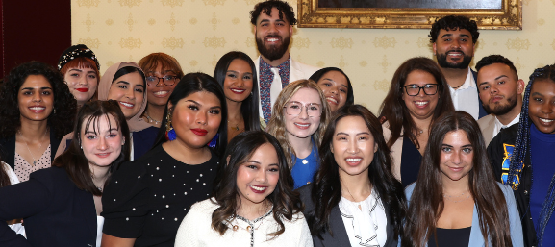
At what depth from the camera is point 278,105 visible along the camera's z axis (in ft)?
12.3

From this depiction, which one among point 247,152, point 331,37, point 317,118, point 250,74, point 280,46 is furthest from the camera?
point 331,37

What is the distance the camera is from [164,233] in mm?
3225

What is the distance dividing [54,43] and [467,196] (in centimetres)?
549

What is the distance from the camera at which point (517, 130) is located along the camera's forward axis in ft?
12.0

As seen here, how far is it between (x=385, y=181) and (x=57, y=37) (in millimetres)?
5307

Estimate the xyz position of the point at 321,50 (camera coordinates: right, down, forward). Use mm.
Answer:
(354, -578, 6072)

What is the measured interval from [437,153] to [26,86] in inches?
86.3

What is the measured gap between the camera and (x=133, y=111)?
14.8ft

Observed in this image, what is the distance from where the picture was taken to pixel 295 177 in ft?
12.0

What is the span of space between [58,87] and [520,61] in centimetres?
342

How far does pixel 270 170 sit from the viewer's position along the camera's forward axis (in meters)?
2.95

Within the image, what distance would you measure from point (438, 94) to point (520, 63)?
2.05m

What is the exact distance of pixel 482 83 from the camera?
166 inches

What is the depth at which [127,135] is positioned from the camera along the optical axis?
352 centimetres

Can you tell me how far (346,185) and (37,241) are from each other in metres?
1.28

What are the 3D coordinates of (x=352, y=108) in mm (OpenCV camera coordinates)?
(317, -65, 3219)

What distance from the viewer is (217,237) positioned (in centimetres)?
292

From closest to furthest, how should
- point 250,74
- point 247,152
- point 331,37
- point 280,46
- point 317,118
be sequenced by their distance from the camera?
1. point 247,152
2. point 317,118
3. point 250,74
4. point 280,46
5. point 331,37

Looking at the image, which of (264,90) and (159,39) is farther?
(159,39)

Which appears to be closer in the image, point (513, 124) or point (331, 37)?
point (513, 124)

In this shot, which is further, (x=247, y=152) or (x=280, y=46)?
(x=280, y=46)

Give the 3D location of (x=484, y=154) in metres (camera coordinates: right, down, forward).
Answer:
(0.86, 0.13, 3.12)
